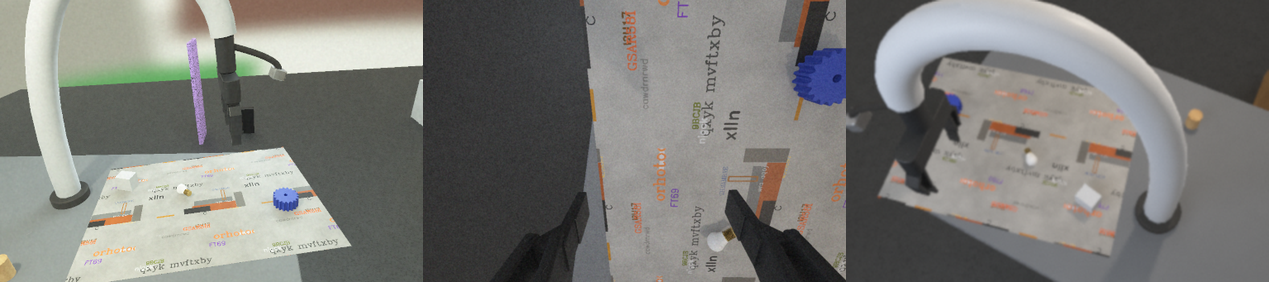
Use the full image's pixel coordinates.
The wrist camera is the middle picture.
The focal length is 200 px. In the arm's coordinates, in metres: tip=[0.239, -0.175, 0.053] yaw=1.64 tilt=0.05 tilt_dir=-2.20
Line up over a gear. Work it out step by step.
Gear: at (830, 75)
Going straight down, the gripper lands at: (655, 145)
Offset right in the picture ≈ 0.162 m
Offset up in the picture ≈ 0.084 m
Picture right, in the arm's axes = (cos(yaw), sin(yaw)) = (cos(1.64), sin(1.64)) = (-0.069, 0.998)
Picture up, in the arm's axes = (-sin(yaw), cos(yaw)) = (-0.998, -0.069)
Move = offset right · picture right + offset up · picture up = 0.162 · (-0.069, 0.998) + 0.084 · (-0.998, -0.069) = (-0.095, 0.156) m
Target = tip + move = (0.239, -0.175) + (-0.095, 0.156) = (0.144, -0.019) m
Distance to move = √((-0.095)² + 0.156²) = 0.183 m
Lined up already (within 0.02 m)? 0.183 ≥ 0.02, so no
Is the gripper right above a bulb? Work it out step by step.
Bulb: at (720, 239)
Going straight down, the gripper lands at: (655, 145)
Offset right in the picture ≈ 0.089 m
Offset up in the picture ≈ -0.130 m
Picture right, in the arm's axes = (cos(yaw), sin(yaw)) = (cos(1.64), sin(1.64)) = (-0.069, 0.998)
Picture up, in the arm's axes = (-sin(yaw), cos(yaw)) = (-0.998, -0.069)
Move = offset right · picture right + offset up · picture up = 0.089 · (-0.069, 0.998) + (-0.130) · (-0.998, -0.069) = (0.124, 0.098) m
Target = tip + move = (0.239, -0.175) + (0.124, 0.098) = (0.363, -0.077) m
Distance to move = √(0.124² + 0.098²) = 0.158 m
Lined up (within 0.02 m)? 0.158 ≥ 0.02, so no
